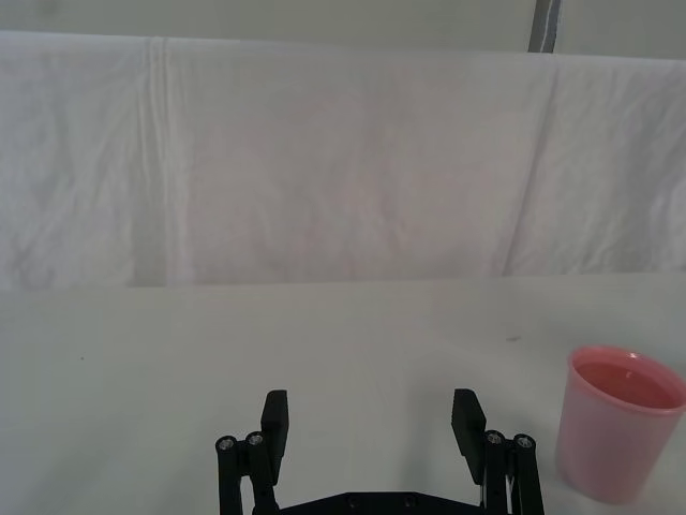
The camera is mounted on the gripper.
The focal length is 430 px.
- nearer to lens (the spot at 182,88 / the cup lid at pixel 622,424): the cup lid at pixel 622,424
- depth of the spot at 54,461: 12 inches
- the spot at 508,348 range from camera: 18 inches
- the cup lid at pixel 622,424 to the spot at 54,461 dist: 15 inches
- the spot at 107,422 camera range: 14 inches
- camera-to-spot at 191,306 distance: 21 inches
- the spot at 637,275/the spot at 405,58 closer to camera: the spot at 405,58
